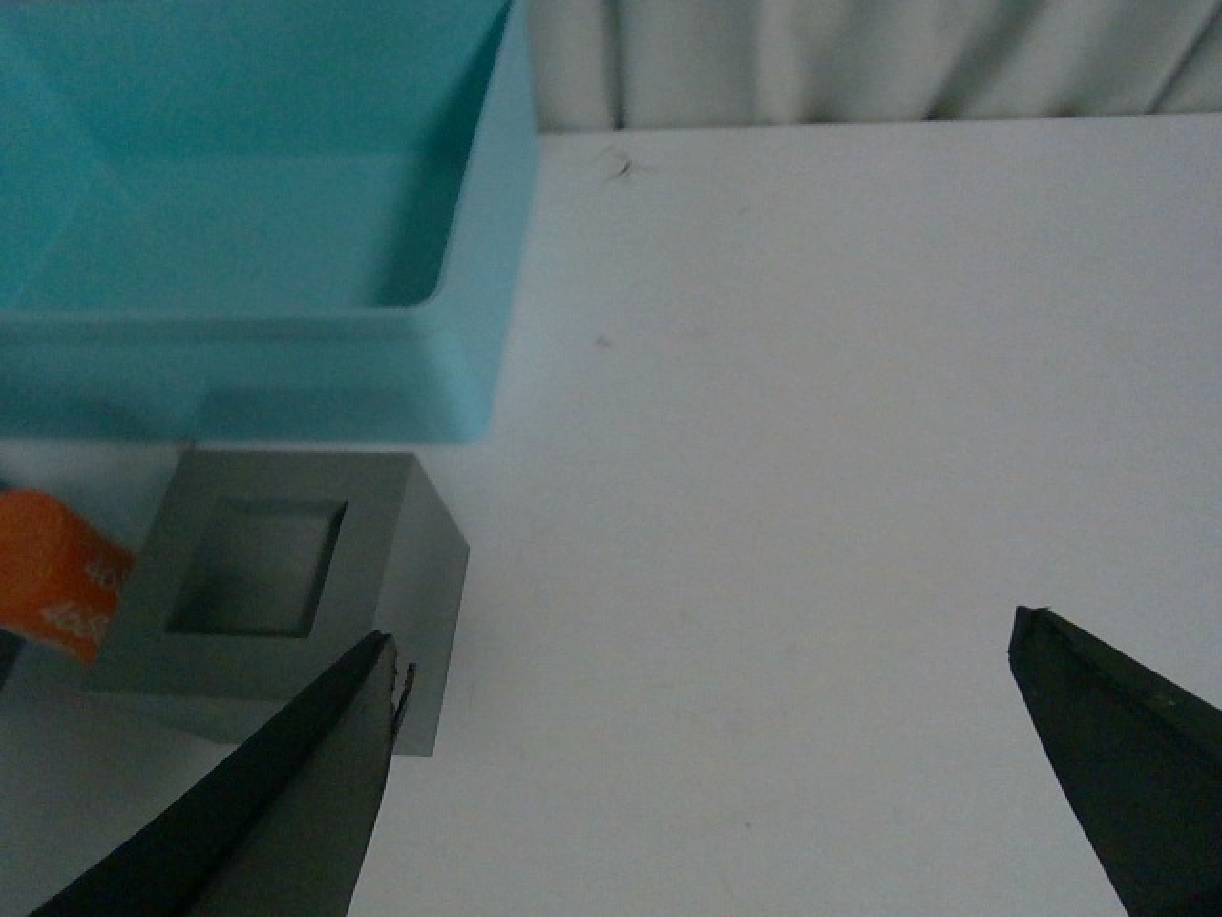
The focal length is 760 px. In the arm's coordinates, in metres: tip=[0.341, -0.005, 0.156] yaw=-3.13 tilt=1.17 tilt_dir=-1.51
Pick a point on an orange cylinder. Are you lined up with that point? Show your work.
Orange cylinder: pixel (62, 572)
Spot straight below the gripper: (694, 887)
Error right in the image ≈ -0.218 m
Error up in the image ≈ 0.089 m
Image right, in the arm's axes = (cos(yaw), sin(yaw)) = (cos(-3.13), sin(-3.13)) = (-1.000, -0.012)
Image up, in the arm's axes = (-sin(yaw), cos(yaw)) = (0.012, -1.000)
Move = error right * image right + error up * image up = -0.218 * (-1.000, -0.012) + 0.089 * (0.012, -1.000) = (0.219, -0.086) m
Target = tip + move = (0.341, -0.005) + (0.219, -0.086) = (0.560, -0.091) m
Distance to move = sqrt(0.219^2 + (-0.086)^2) = 0.235 m
Lined up (within 0.02 m)? 0.235 >= 0.02, so no
